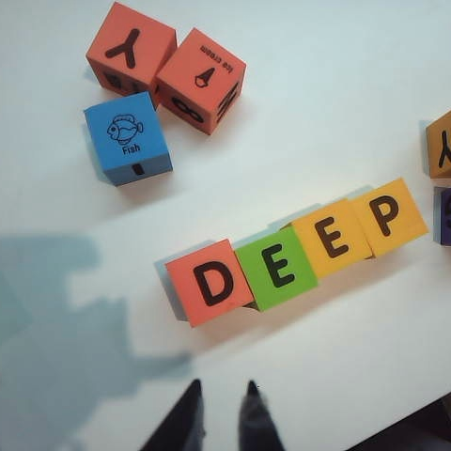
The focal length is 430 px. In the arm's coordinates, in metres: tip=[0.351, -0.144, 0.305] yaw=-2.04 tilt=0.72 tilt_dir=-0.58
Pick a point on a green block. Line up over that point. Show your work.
Green block: at (274, 263)
Where the gripper would land: (220, 338)
Error right in the picture ~ 0.038 m
Error up in the picture ~ 0.058 m
Picture right, in the arm's axes = (cos(yaw), sin(yaw)) = (cos(-2.04), sin(-2.04)) = (-0.452, -0.892)
Picture up, in the arm's axes = (-sin(yaw), cos(yaw)) = (0.892, -0.452)
Move = error right * picture right + error up * picture up = 0.038 * (-0.452, -0.892) + 0.058 * (0.892, -0.452) = (0.035, -0.060) m
New position = tip + move = (0.351, -0.144) + (0.035, -0.060) = (0.386, -0.204) m
Length of the move = sqrt(0.035**2 + (-0.060)**2) = 0.069 m
Lined up before the move (within 0.02 m)? 0.069 >= 0.02, so no
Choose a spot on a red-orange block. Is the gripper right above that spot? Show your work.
Red-orange block: at (208, 277)
Where the gripper would land: (220, 338)
Error right in the picture ~ -0.012 m
Error up in the picture ~ 0.046 m
Picture right, in the arm's axes = (cos(yaw), sin(yaw)) = (cos(-2.04), sin(-2.04)) = (-0.452, -0.892)
Picture up, in the arm's axes = (-sin(yaw), cos(yaw)) = (0.892, -0.452)
Move = error right * picture right + error up * picture up = -0.012 * (-0.452, -0.892) + 0.046 * (0.892, -0.452) = (0.046, -0.010) m
New position = tip + move = (0.351, -0.144) + (0.046, -0.010) = (0.397, -0.154) m
Length of the move = sqrt(0.046**2 + (-0.010)**2) = 0.047 m
Lined up (within 0.02 m)? 0.047 >= 0.02, so no
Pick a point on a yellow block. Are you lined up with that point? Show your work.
Yellow block: at (392, 221)
Where the gripper would land: (220, 338)
Error right in the picture ~ 0.132 m
Error up in the picture ~ 0.096 m
Picture right, in the arm's axes = (cos(yaw), sin(yaw)) = (cos(-2.04), sin(-2.04)) = (-0.452, -0.892)
Picture up, in the arm's axes = (-sin(yaw), cos(yaw)) = (0.892, -0.452)
Move = error right * picture right + error up * picture up = 0.132 * (-0.452, -0.892) + 0.096 * (0.892, -0.452) = (0.026, -0.161) m
New position = tip + move = (0.351, -0.144) + (0.026, -0.161) = (0.377, -0.305) m
Length of the move = sqrt(0.026**2 + (-0.161)**2) = 0.163 m
Lined up (within 0.02 m)? 0.163 >= 0.02, so no
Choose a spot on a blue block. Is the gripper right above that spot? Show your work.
Blue block: at (124, 127)
Where the gripper would land: (220, 338)
Error right in the picture ~ -0.078 m
Error up in the picture ~ 0.154 m
Picture right, in the arm's axes = (cos(yaw), sin(yaw)) = (cos(-2.04), sin(-2.04)) = (-0.452, -0.892)
Picture up, in the arm's axes = (-sin(yaw), cos(yaw)) = (0.892, -0.452)
Move = error right * picture right + error up * picture up = -0.078 * (-0.452, -0.892) + 0.154 * (0.892, -0.452) = (0.173, 0.000) m
New position = tip + move = (0.351, -0.144) + (0.173, 0.000) = (0.524, -0.144) m
Length of the move = sqrt(0.173**2 + 0.000**2) = 0.173 m
Lined up (within 0.02 m)? 0.173 >= 0.02, so no
